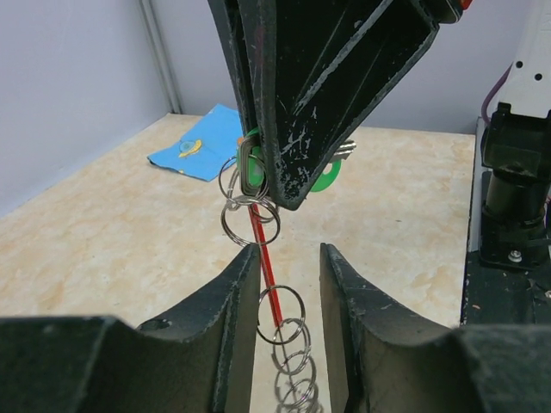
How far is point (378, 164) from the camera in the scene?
2.019ft

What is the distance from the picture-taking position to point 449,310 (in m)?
0.368

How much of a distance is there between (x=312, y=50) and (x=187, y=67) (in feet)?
2.893

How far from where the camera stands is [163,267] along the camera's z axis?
479 millimetres

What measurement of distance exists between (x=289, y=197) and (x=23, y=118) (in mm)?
712

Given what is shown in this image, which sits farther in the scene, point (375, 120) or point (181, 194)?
point (375, 120)

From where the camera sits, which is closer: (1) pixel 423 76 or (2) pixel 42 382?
(2) pixel 42 382

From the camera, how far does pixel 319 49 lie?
114 millimetres

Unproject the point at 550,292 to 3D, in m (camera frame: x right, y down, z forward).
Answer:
(0.273, 0.085, 0.354)

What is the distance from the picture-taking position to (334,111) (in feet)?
0.416

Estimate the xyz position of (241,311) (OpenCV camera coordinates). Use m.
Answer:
(-0.008, 0.026, 0.092)

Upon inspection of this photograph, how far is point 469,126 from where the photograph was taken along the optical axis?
70.6 centimetres

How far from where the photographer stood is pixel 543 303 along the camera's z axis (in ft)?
1.146

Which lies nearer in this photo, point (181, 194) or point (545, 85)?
point (545, 85)

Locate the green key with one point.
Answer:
(327, 179)

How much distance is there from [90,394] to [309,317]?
37.1 cm

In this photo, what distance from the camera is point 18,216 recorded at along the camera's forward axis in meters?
0.631

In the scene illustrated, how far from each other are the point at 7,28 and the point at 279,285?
24.32 inches
